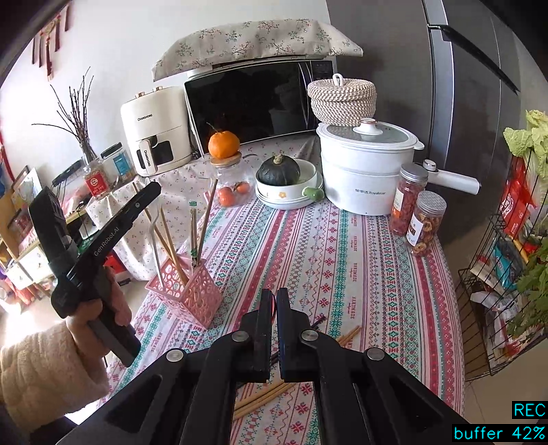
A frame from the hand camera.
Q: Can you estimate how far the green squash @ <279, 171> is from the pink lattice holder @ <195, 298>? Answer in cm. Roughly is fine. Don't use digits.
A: thirty-three centimetres
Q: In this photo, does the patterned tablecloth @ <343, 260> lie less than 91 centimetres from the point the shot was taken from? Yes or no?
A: yes
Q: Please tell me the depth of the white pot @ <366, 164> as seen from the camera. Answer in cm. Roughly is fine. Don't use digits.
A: thirty-five centimetres
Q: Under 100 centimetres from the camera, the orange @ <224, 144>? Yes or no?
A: yes
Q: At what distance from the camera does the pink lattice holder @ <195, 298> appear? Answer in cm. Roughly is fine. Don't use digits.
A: twenty-eight centimetres
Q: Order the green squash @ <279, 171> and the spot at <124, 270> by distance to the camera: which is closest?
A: the green squash @ <279, 171>
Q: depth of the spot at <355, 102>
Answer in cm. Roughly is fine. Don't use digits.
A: thirty-six centimetres
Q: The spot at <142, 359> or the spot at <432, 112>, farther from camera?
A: the spot at <432, 112>
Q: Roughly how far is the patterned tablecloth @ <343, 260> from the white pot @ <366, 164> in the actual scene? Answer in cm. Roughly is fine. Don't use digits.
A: nineteen centimetres
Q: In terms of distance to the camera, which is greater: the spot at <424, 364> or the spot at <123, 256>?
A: the spot at <123, 256>
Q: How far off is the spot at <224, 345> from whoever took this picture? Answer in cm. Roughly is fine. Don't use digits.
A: seven centimetres
